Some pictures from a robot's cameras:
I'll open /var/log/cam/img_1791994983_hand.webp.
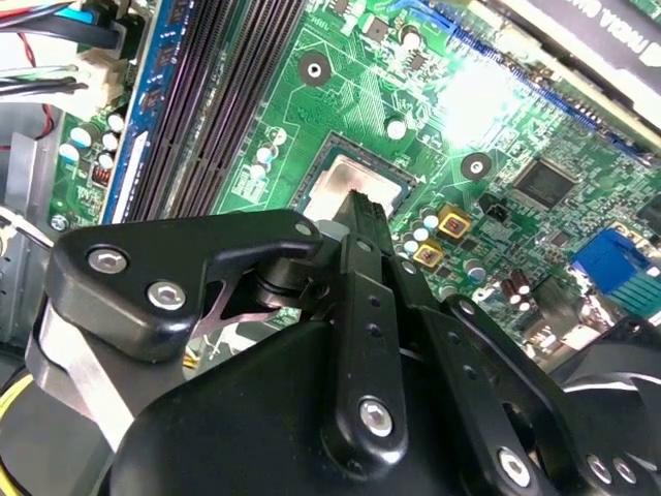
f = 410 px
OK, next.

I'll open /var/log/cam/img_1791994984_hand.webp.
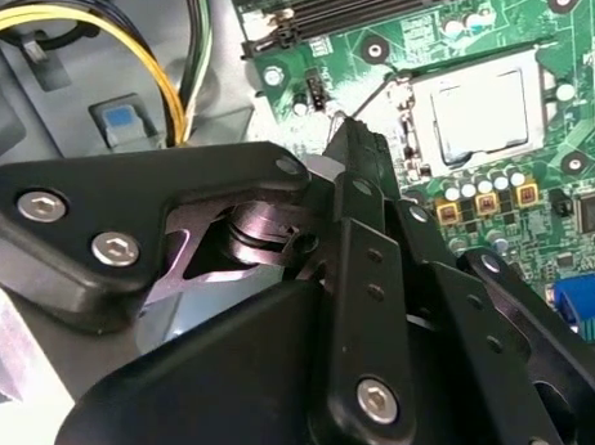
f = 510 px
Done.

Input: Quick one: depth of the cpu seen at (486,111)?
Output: About 20.9 cm from the camera.
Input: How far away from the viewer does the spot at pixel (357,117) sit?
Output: Its depth is about 22.1 cm.
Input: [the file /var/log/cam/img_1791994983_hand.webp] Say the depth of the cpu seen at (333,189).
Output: About 17.2 cm from the camera.
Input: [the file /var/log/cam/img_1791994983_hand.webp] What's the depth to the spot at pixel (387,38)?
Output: Approximately 14.4 cm.
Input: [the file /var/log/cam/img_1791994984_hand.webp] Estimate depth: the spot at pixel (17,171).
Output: Roughly 7.8 cm.
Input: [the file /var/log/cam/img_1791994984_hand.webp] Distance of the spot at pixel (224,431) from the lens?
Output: Close to 6.1 cm.
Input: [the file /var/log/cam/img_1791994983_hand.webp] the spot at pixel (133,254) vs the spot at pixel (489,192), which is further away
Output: That would be the spot at pixel (489,192).
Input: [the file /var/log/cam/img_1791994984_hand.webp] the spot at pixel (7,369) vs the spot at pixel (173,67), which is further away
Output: That's the spot at pixel (173,67).
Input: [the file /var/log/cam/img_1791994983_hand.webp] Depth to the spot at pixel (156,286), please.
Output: Around 7.2 cm.
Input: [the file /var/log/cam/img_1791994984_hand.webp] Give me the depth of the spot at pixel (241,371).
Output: About 6.9 cm.
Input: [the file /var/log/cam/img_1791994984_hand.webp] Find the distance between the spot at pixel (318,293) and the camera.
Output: 8.8 cm.
